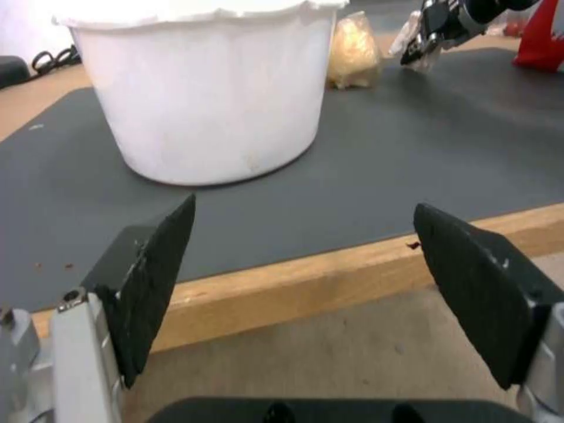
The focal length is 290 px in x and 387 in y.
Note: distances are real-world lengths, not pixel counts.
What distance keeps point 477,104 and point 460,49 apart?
310mm

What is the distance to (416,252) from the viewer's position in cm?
16.4

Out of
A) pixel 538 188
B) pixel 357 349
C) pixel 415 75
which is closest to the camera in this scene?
pixel 538 188

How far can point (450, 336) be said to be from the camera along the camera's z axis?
97.4cm

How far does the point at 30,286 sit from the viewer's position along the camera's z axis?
14.8cm

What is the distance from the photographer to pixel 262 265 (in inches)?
6.23

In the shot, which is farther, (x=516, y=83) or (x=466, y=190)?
(x=516, y=83)

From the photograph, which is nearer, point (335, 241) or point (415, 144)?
point (335, 241)

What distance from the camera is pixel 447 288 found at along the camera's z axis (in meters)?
0.103

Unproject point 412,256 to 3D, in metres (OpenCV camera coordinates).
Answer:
(0.075, 0.019, 0.163)

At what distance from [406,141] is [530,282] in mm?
201

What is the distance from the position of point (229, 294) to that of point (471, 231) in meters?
0.110

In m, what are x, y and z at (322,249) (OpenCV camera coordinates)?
(0.024, 0.016, 0.165)

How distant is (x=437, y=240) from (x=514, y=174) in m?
0.160

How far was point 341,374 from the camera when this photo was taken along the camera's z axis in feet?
2.929

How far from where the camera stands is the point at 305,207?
0.633 feet

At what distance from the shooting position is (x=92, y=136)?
0.293m

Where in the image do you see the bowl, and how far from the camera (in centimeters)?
(218, 94), 17.5 centimeters
